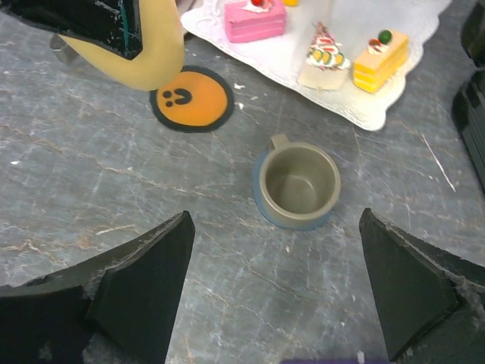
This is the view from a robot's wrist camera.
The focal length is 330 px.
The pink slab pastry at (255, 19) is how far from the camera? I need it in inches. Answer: About 14 in from the camera.
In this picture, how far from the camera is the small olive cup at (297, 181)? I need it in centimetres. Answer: The depth is 33 cm.
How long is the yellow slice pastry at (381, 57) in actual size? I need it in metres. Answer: Looks like 0.07 m.
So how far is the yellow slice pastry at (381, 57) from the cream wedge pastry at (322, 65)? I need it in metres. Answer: 0.06 m
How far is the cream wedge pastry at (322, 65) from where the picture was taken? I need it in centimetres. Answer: Maybe 33 cm.
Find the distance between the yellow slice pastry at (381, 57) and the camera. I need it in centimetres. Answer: It's about 34 cm away.
